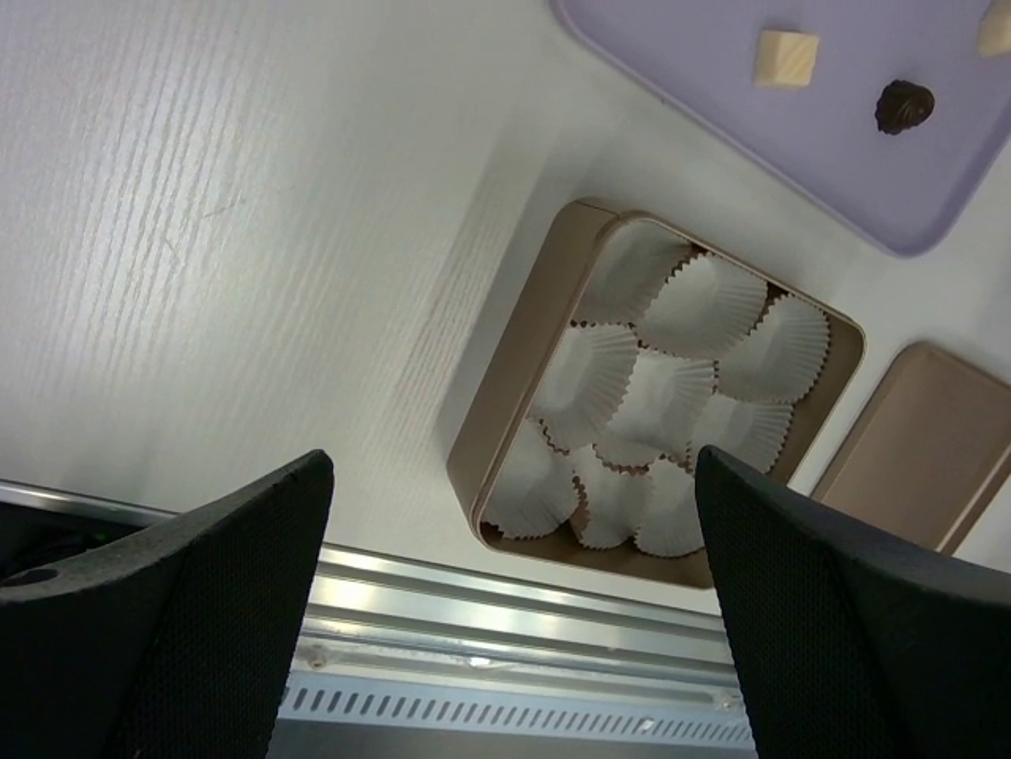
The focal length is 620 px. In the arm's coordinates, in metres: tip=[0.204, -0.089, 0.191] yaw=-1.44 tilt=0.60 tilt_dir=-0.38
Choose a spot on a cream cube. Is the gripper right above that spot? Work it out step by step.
Cream cube: pixel (787, 54)
Where the gripper would land: (394, 295)
Gap right in the picture ≈ 0.203 m
Gap up in the picture ≈ 0.114 m
Picture right, in the arm's axes = (cos(yaw), sin(yaw)) = (cos(-1.44), sin(-1.44)) = (0.130, -0.991)
Picture up, in the arm's axes = (-sin(yaw), cos(yaw)) = (0.991, 0.130)
Move = gap right · picture right + gap up · picture up = 0.203 · (0.130, -0.991) + 0.114 · (0.991, 0.130) = (0.139, -0.186) m
New position = tip + move = (0.204, -0.089) + (0.139, -0.186) = (0.343, -0.275) m
Length of the move = √(0.139² + (-0.186)²) = 0.232 m
Lined up (within 0.02 m)? 0.232 ≥ 0.02, so no
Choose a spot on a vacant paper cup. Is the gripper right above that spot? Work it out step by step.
Vacant paper cup: pixel (706, 307)
Where the gripper would land: (394, 295)
Gap right in the picture ≈ 0.176 m
Gap up in the picture ≈ -0.018 m
Picture right, in the arm's axes = (cos(yaw), sin(yaw)) = (cos(-1.44), sin(-1.44)) = (0.130, -0.991)
Picture up, in the arm's axes = (-sin(yaw), cos(yaw)) = (0.991, 0.130)
Move = gap right · picture right + gap up · picture up = 0.176 · (0.130, -0.991) + (-0.018) · (0.991, 0.130) = (0.005, -0.177) m
New position = tip + move = (0.204, -0.089) + (0.005, -0.177) = (0.209, -0.266) m
Length of the move = √(0.005² + (-0.177)²) = 0.177 m
Lined up (within 0.02 m)? 0.177 ≥ 0.02, so no
